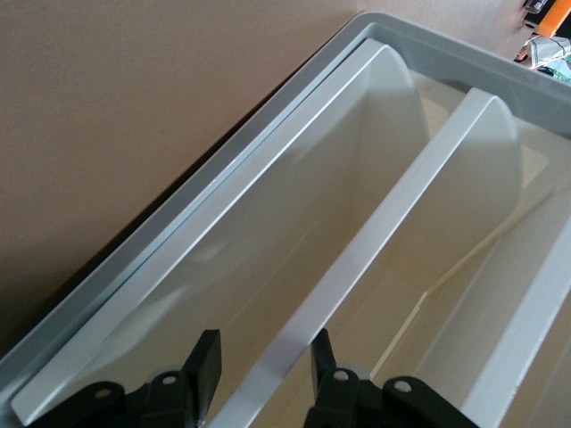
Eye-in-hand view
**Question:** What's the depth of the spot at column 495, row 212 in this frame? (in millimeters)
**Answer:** 238 millimeters

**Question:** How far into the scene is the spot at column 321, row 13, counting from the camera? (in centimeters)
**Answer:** 17.9 centimeters

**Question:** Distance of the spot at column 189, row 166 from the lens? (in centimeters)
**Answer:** 16.7 centimeters

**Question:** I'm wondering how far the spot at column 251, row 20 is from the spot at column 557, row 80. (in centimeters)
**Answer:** 15.0 centimeters

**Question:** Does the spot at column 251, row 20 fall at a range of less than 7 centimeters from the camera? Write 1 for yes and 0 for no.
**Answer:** 0

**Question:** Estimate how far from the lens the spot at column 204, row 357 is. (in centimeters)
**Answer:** 13.8 centimeters

